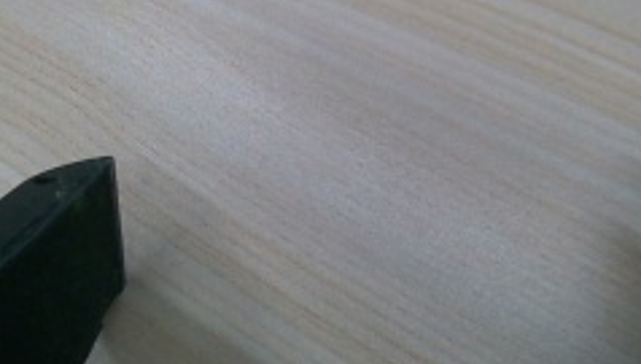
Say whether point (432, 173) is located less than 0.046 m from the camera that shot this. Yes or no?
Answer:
No
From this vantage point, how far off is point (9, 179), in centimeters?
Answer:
About 10.9 cm from the camera.
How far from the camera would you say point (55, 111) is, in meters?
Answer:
I'd estimate 0.114 m.
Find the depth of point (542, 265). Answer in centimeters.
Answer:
Somewhere near 10.0 cm.
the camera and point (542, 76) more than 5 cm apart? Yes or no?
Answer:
Yes
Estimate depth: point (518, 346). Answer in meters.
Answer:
About 0.095 m.
